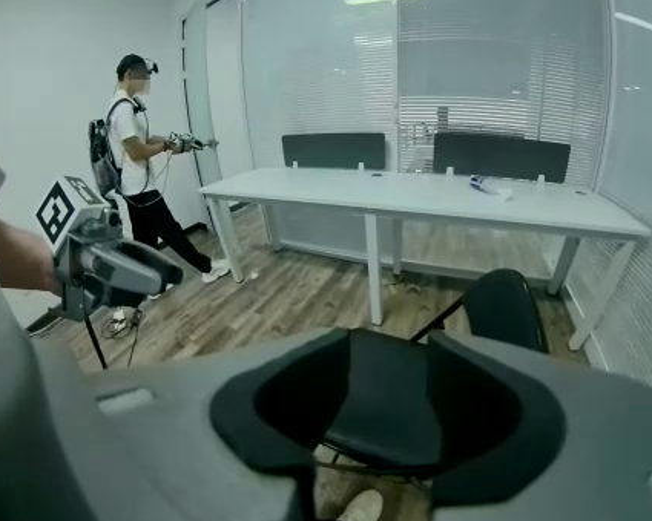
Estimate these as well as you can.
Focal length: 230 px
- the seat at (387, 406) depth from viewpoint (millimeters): 576
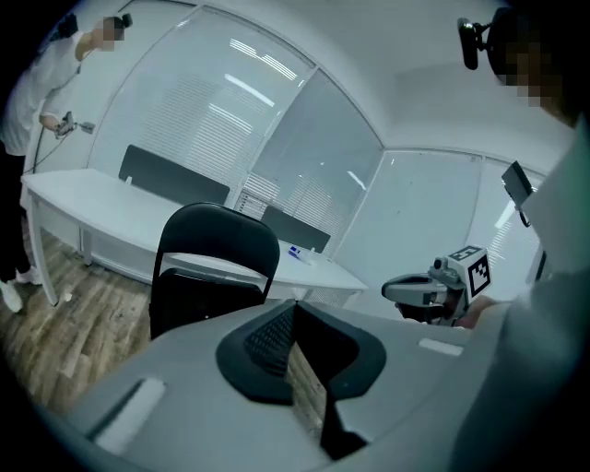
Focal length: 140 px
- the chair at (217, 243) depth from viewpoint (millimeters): 448
